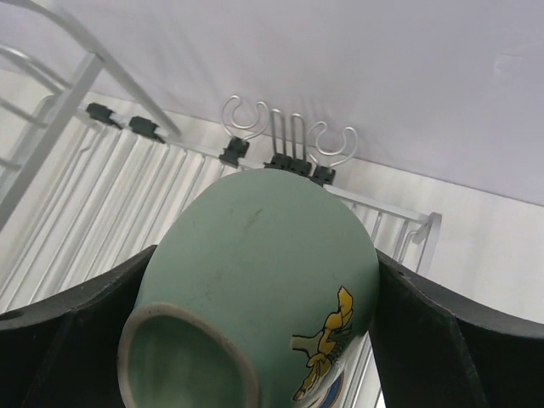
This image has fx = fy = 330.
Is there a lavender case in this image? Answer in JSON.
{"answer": false}
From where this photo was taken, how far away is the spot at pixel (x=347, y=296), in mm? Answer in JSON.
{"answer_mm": 96}
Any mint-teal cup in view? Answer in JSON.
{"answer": true}
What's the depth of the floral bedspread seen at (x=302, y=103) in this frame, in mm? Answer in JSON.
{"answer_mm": null}
